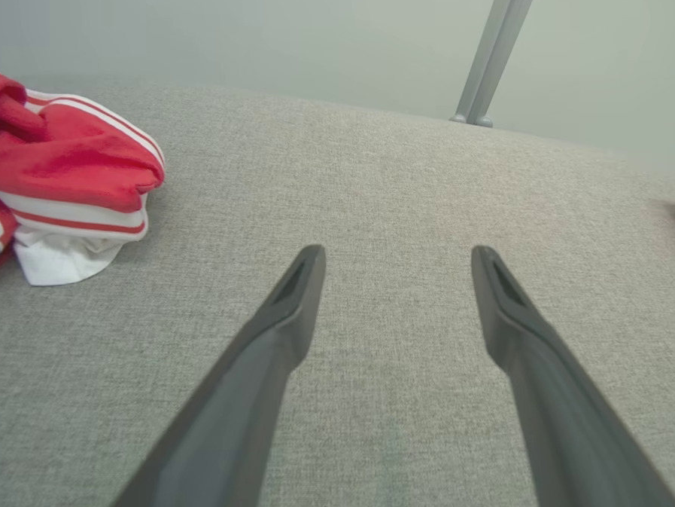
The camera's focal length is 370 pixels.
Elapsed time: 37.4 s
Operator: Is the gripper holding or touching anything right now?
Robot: No, the gripper is open with nothing between its fingers.
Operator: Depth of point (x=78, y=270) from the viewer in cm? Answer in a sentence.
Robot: Measured from the camera, point (x=78, y=270) is 18.2 cm away.
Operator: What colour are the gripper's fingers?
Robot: The gripper's fingers are dark grey.
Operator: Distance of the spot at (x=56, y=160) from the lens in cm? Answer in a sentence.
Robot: The photo places the spot at (x=56, y=160) at a depth of 16.5 cm.
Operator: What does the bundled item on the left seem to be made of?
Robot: Soft fabric
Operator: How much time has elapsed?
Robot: 37.4 s
